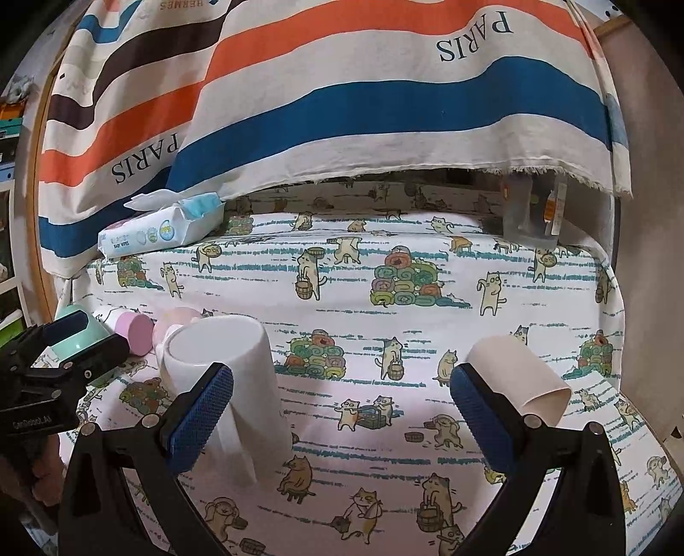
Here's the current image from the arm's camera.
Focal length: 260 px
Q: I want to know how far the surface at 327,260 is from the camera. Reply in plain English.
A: The camera is separated from the surface at 327,260 by 266 millimetres.
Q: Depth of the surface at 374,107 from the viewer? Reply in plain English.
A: The camera depth at the surface at 374,107 is 235 millimetres.
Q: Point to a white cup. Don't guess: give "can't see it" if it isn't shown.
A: 255,388
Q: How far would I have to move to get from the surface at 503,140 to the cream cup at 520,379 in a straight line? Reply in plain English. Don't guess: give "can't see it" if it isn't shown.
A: distance from the surface at 503,140 to the cream cup at 520,379 is roughly 217 millimetres
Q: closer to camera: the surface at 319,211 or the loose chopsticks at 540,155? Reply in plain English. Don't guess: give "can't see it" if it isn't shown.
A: can't see it
